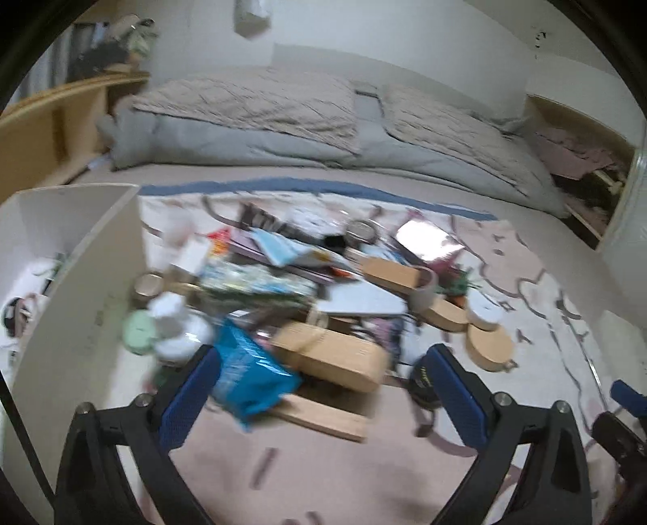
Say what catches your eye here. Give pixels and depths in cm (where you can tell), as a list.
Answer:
- white box [93, 283]
- blue packet [249, 378]: 14.6 cm

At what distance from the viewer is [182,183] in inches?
17.85

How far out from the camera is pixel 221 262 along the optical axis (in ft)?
0.629

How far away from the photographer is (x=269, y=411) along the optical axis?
0.526 feet

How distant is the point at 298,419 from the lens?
15.6 centimetres

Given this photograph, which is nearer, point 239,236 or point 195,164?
point 239,236

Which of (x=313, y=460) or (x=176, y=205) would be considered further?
(x=176, y=205)

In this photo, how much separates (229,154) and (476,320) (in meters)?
0.632

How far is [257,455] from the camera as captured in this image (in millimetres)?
137

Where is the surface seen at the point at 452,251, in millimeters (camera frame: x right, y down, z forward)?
(165, -32, 281)

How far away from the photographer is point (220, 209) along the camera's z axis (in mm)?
348

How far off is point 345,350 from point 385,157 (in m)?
0.671

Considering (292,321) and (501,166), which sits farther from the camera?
(501,166)

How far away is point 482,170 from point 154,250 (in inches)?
38.28

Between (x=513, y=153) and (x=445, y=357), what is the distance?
118.7 cm

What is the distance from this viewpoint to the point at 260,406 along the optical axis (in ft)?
0.477

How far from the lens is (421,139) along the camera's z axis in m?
0.673

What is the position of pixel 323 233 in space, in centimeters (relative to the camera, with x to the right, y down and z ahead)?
(0.2, -5.1, 28.6)
